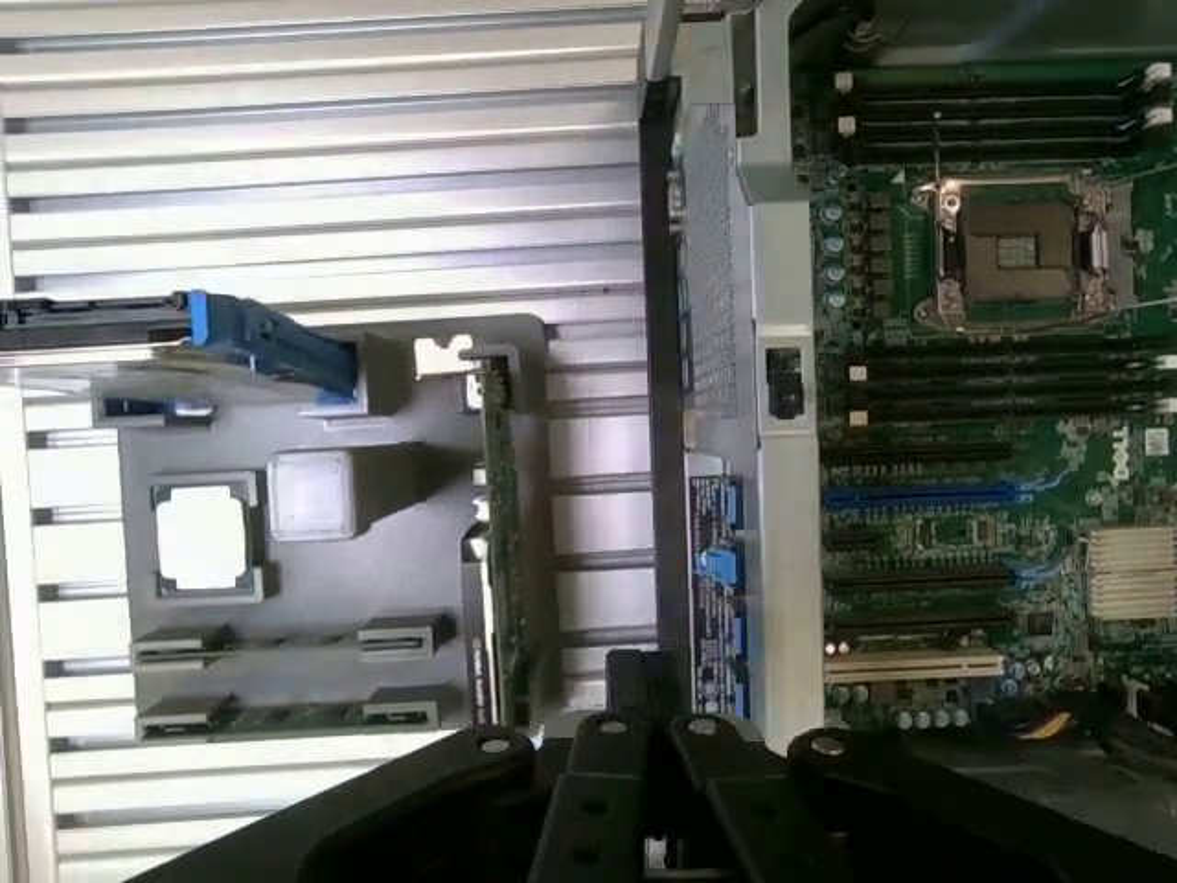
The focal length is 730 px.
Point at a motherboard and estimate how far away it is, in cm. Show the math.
Location: (995, 203)
Opposite edges: (983, 67), (1011, 697)
Span in the image = √((1011 - 983)² + (697 - 67)²) = 631 px
True span ≈ 30.5 cm
Distance = focal length · true span / span in the image = 730 · 30.5 / 631 = 35.3 cm
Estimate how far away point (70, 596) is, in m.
0.376
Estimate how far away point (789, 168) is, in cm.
21.2
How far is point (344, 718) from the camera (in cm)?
35.2
